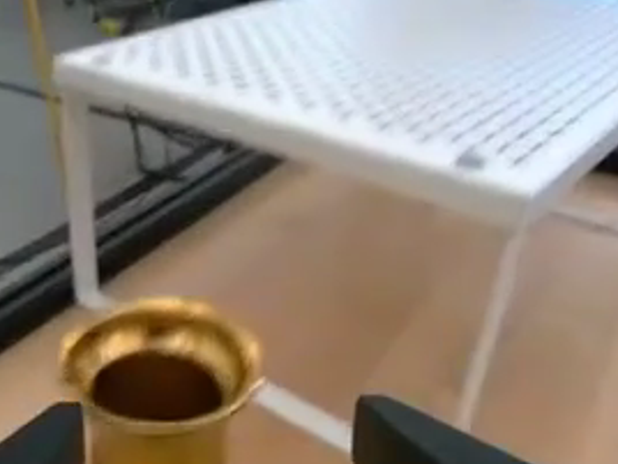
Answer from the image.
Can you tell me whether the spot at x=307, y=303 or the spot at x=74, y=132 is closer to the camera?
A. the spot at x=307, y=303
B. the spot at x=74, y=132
B
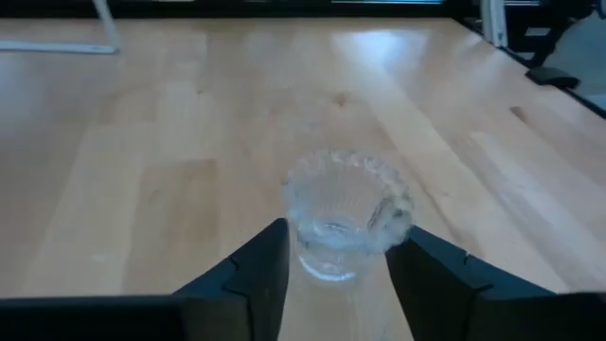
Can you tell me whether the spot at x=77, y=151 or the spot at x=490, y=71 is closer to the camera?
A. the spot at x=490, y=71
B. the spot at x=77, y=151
B
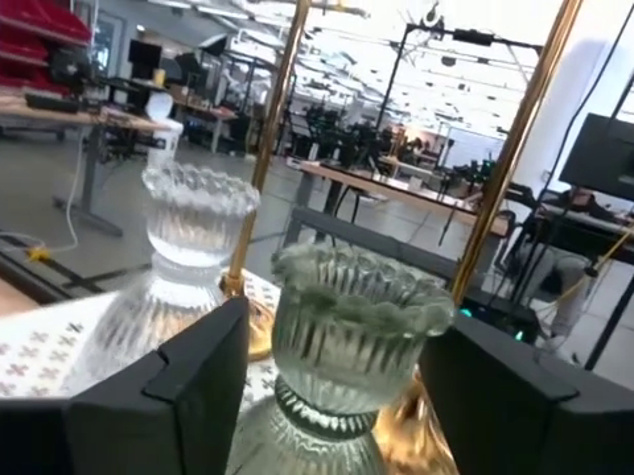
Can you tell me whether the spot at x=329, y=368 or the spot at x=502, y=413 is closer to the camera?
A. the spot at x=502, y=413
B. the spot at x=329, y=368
A
